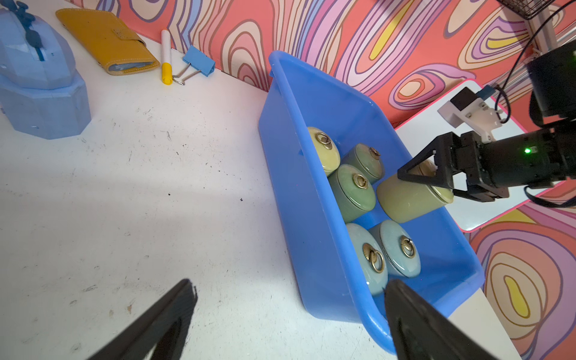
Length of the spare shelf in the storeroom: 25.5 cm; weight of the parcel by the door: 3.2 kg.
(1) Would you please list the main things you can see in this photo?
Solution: Blue bin, lidded canisters, robot gripper, yellow wallet-like item, marker, binder clip, blue faceted object.
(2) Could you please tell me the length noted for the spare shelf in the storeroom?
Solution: The spare shelf in the storeroom is noted as 25.5 cm long.
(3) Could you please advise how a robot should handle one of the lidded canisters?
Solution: Grip the body gently, keep upright.
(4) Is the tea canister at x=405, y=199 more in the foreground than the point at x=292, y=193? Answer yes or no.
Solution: no
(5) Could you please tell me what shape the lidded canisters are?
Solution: They are roughly cylindrical with rounded edges.
